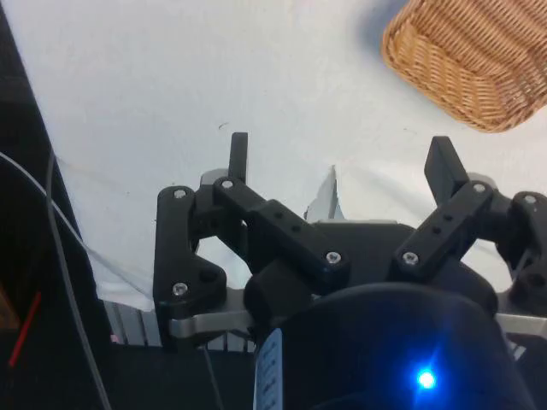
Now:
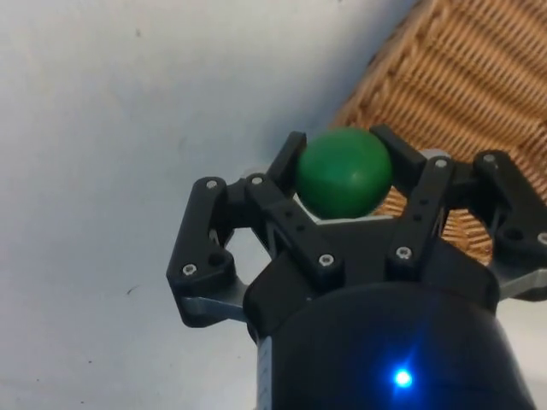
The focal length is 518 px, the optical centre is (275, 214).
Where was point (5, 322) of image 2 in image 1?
[121, 131]
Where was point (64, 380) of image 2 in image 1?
[150, 192]
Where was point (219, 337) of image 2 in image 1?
[276, 173]
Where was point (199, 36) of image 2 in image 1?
out of view
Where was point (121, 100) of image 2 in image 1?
out of view
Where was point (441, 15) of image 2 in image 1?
out of view
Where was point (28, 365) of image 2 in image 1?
[126, 173]
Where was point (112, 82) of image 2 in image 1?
out of view
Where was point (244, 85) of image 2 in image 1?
out of view
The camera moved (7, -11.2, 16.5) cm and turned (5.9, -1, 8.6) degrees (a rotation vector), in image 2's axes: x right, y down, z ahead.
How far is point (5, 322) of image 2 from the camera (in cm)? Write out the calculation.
In image 1: (121, 131)
Lens distortion: small
With the camera's turn undone = (121, 131) rotated by (-5.9, 1, -8.6) degrees = (126, 208)
Shift in x = 126 - 5 = 121 px
Pixels from centre = 126 - 275 = -149 px
Depth = (focal length * move right - pixels from centre * move ahead) / shift = (518 * 7 - (-149) * 16.5) / 121 = (3626 - (-2458.5)) / 121 = 6084.5 / 121 = 50.3 cm
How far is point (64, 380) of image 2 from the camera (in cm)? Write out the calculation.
In image 1: (150, 192)
Lens distortion: small
With the camera's turn undone = (150, 192) rotated by (-5.9, 1, -8.6) degrees = (161, 263)
Shift in y = 263 - 380 = -117 px
Pixels from centre = 263 - 214 = 49 px
Depth = (focal length * move down - pixels from centre * move ahead) / shift = (518 * (-11.2) - 49 * 16.5) / (-117) = (-5801.6 - 808.5) / (-117) = -6610.1 / (-117) = 56.5 cm
